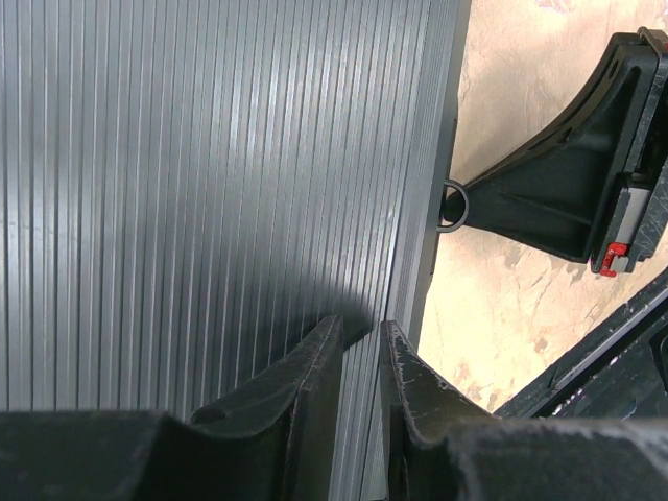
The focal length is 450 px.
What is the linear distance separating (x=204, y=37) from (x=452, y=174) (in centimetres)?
18.5

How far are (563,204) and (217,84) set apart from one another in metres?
0.170

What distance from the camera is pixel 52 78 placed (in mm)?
115

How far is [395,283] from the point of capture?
157 mm

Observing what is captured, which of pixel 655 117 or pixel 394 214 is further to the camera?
pixel 655 117

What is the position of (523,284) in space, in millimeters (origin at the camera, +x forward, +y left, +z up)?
(311, -136, -24)

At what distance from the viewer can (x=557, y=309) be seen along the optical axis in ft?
1.077

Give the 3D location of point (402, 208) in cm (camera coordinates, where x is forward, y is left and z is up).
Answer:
(15.2, -2.4, 1.4)

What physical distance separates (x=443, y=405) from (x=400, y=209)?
8.6cm

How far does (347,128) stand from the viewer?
0.140 metres

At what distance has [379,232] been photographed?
5.96 inches

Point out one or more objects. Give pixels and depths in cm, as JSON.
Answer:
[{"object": "case", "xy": [164, 188], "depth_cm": 12.8}]

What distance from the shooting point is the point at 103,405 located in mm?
135

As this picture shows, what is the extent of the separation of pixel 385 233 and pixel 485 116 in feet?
0.530

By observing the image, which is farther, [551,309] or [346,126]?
[551,309]

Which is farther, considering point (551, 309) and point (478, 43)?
point (551, 309)

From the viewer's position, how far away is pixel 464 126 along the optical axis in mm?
268

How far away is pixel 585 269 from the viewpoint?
0.330 m
